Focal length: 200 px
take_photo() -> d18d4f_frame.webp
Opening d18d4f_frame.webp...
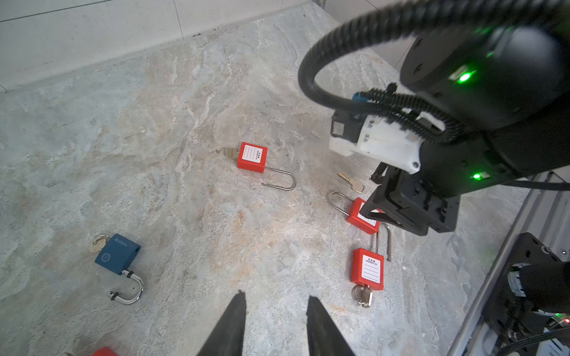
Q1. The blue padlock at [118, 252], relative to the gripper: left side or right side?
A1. left

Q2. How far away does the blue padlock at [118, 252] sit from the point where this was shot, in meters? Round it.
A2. 0.25

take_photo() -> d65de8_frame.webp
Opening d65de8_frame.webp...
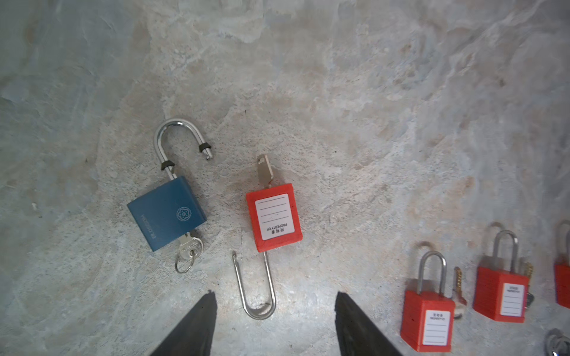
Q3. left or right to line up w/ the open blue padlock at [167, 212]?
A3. left

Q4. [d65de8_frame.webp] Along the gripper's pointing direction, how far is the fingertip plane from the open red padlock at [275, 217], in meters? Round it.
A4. 0.07

